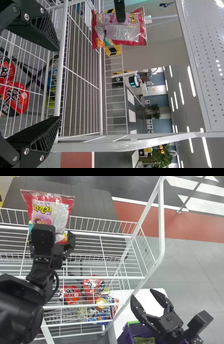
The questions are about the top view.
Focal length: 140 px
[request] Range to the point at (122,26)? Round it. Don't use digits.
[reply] fifty-two centimetres
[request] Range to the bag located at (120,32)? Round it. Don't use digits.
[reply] fifty-two centimetres
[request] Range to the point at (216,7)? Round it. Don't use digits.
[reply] fifty-two centimetres
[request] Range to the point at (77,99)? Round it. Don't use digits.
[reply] thirty-nine centimetres
